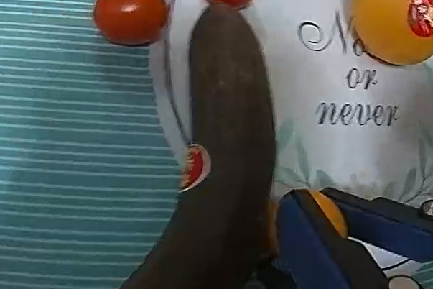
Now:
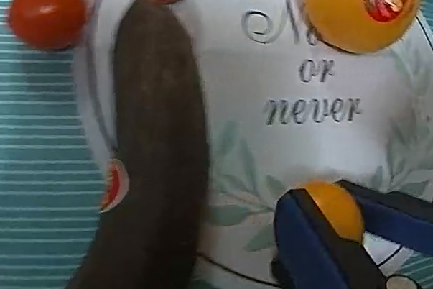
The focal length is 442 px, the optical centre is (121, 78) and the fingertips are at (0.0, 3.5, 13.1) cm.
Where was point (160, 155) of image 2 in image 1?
[237, 143]
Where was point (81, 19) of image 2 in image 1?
[162, 19]
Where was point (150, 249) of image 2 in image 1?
[226, 229]
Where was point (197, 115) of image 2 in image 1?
[266, 110]
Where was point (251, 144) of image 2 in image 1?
[305, 141]
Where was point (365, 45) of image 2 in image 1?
[406, 58]
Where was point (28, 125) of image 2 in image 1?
[108, 112]
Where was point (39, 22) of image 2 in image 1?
[122, 19]
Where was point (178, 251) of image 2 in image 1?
[248, 232]
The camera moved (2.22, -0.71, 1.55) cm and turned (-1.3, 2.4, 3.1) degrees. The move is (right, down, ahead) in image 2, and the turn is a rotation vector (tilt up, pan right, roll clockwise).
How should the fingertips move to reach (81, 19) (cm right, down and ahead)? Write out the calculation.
Same point in image 1: (162, 19)
Lens distortion: small
Without the rotation = (162, 19) rotated by (1.3, -2.4, -3.1) degrees = (140, 7)
Disparity in x = 140 - 81 = 59 px
Pixels from centre = 140 - 121 = 19 px
Depth = (focal length × move right - pixels from centre × move ahead) / disparity = (442 × 2.22 - 19 × 1.55) / 59 = (981.24 - 29.45) / 59 = 951.79 / 59 = 16.1 cm
Right of the camera = (x - centre x) × depth / focal length = (81 - 121) × 16.1 / 442 = -1.5 cm
Down from the camera = (y - centre y) × depth / focal length = (19 - 78) × 16.1 / 442 = -2.1 cm
From the fingertips = (right, down, depth) - fingertips = (-1.5, -2.1, 16.1) - (0.0, 3.5, 13.1) = (-1.5, -5.6, 3.0) cm
Would closing now pinch that exact spot? no
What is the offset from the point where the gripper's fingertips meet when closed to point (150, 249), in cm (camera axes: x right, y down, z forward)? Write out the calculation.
Same point in image 1: (226, 229)
Lens distortion: too large to triangulate
Depth ≈ 11.5 cm
Right of the camera ≈ 0.8 cm
Down from the camera ≈ 4.7 cm
From the fingertips = (right, down, depth) - fingertips = (0.8, 4.7, 11.5) - (0.0, 3.5, 13.1) = (0.8, 1.2, -1.6) cm
Would closing now pinch that exact spot? yes
